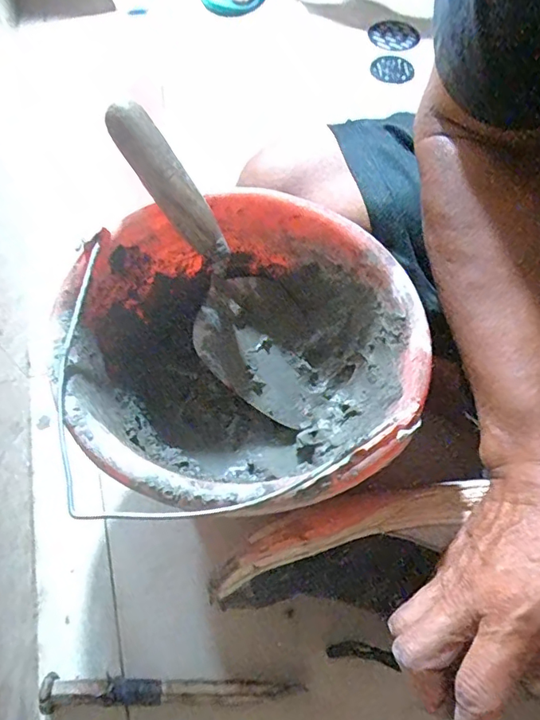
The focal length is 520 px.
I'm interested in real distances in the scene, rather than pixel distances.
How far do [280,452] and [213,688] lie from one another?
0.17 m

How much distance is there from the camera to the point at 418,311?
0.34 meters

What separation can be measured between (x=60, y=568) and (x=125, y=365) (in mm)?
173

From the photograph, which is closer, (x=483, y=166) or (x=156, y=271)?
(x=483, y=166)

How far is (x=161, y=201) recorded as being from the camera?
34.9 centimetres

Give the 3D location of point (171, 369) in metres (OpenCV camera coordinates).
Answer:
(-0.081, 0.008, 0.427)

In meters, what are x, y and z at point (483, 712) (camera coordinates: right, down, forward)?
(0.103, 0.170, 0.250)

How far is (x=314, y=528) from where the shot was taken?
1.073ft

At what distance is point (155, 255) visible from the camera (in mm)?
406

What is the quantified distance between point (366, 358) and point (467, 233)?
4.65 inches

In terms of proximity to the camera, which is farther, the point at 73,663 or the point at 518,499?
the point at 73,663

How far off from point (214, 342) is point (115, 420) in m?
0.10

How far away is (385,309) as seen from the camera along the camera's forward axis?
372 mm

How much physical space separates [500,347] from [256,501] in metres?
0.18

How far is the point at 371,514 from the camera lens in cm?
33.9

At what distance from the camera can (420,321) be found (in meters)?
0.34

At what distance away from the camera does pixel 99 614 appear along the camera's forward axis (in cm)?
39.7

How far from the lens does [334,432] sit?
0.41 metres

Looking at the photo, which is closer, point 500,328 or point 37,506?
point 500,328

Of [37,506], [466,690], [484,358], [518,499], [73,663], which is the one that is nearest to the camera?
[466,690]

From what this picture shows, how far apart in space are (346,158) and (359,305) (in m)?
0.12

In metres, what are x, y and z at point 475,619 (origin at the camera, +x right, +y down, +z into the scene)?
(0.109, 0.137, 0.274)

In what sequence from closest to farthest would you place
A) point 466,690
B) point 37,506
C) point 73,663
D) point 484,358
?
point 466,690
point 484,358
point 73,663
point 37,506
